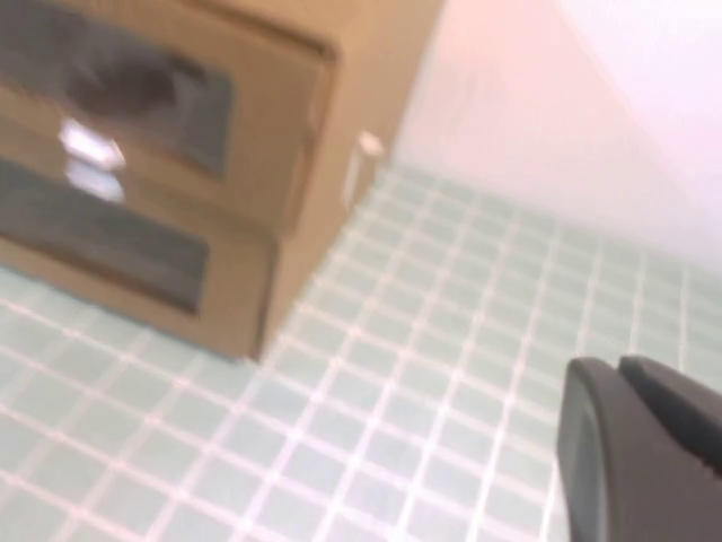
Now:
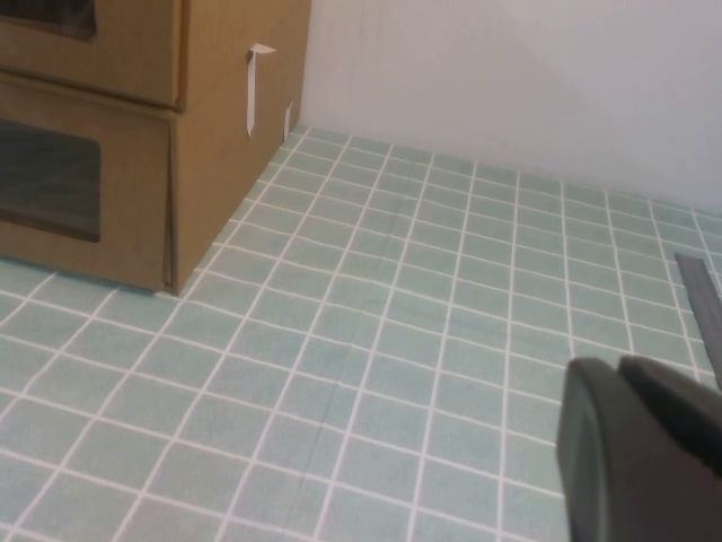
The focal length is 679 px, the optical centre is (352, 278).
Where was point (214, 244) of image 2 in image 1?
[295, 303]
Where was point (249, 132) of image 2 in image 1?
[345, 202]
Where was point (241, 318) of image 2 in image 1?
[313, 396]
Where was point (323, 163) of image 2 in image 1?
[408, 211]
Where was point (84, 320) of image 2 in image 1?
[173, 383]
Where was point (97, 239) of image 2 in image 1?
[196, 316]
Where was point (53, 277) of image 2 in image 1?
[153, 331]
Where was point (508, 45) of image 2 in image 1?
[612, 123]
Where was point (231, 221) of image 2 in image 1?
[313, 276]
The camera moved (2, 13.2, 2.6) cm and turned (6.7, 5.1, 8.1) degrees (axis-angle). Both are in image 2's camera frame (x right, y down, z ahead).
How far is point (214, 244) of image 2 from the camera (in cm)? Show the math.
Same point in image 1: (295, 303)
Lens distortion: small
Corrected for the turn = (295, 303) rotated by (-6.7, -5.1, -8.1) degrees = (242, 396)
Shift in y = 396 − 244 = 152 px
Pixels from centre = 396 − 278 = 118 px
Depth = (focal length × move down − pixels from centre × move ahead) / shift = (679 × 13.2 − 118 × 2.6) / 152 = (8962.8 − 306.8) / 152 = 8656 / 152 = 56.9 cm
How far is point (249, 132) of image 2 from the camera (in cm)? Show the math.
Same point in image 1: (345, 202)
Lens distortion: small
Corrected for the turn = (345, 202) rotated by (-6.7, -5.1, -8.1) degrees = (280, 287)
Shift in y = 287 − 132 = 155 px
Pixels from centre = 287 − 278 = 9 px
Depth = (focal length × move down − pixels from centre × move ahead) / shift = (679 × 13.2 − 9 × 2.6) / 155 = (8962.8 − 23.4) / 155 = 8939.4 / 155 = 57.7 cm
